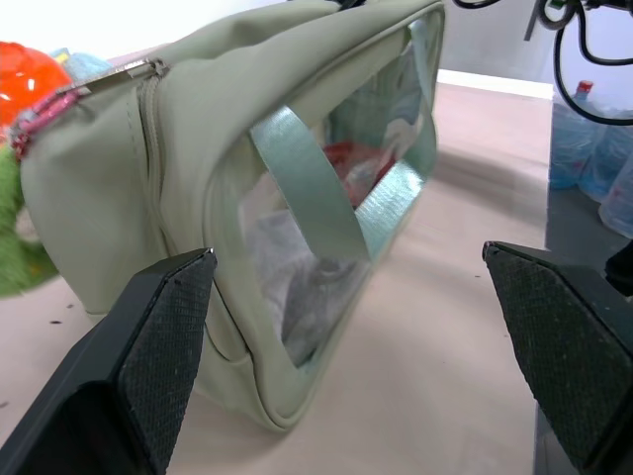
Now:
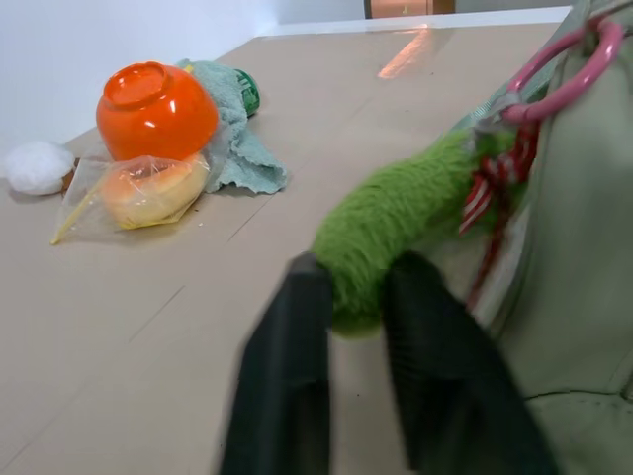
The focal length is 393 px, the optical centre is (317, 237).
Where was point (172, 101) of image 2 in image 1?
[31, 80]
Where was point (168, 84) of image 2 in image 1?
[27, 65]
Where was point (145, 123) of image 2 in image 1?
[1, 94]
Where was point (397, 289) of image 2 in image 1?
on the gripper
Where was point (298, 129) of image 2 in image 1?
hidden
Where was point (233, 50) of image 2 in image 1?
[143, 52]
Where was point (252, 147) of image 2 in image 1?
hidden
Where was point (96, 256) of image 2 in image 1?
out of view
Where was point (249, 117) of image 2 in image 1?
hidden
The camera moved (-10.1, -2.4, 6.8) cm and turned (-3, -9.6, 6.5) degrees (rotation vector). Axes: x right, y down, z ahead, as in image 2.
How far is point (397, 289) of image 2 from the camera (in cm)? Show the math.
Match in image 1: it moves with the camera, so can't triangulate
Depth by eye ≈ 7.6 cm
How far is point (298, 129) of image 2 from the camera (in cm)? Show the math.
Match in image 1: hidden, so can't triangulate
Depth by eye ≈ 42.7 cm
